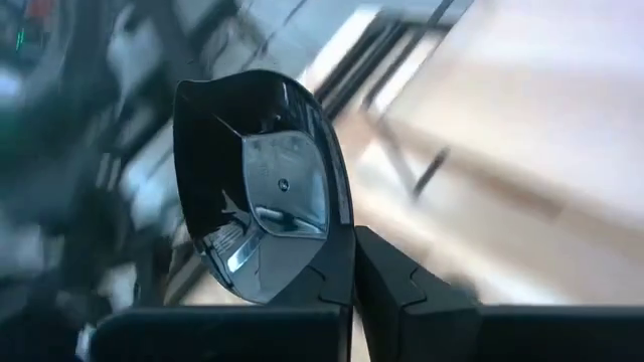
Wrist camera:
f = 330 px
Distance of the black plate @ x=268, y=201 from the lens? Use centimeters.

13.1 centimeters

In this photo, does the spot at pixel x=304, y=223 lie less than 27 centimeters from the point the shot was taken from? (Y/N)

Y

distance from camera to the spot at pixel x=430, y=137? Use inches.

11.4 inches

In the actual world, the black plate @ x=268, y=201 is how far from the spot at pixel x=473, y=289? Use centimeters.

30.4 centimeters

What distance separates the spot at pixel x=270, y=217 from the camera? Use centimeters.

13.2 centimeters

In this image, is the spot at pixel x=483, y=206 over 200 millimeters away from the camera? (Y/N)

Y

